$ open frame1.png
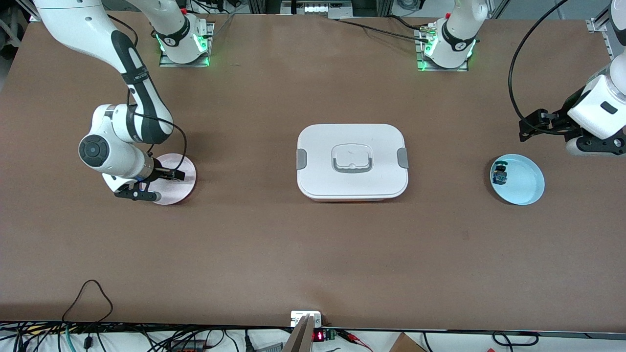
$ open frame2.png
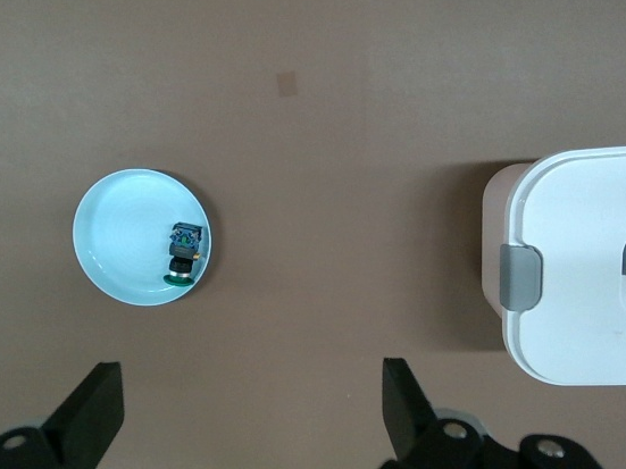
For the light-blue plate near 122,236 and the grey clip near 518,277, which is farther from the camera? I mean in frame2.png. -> the light-blue plate
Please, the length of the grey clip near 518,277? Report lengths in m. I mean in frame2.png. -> 0.066 m
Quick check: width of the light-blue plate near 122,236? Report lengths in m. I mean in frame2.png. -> 0.184 m
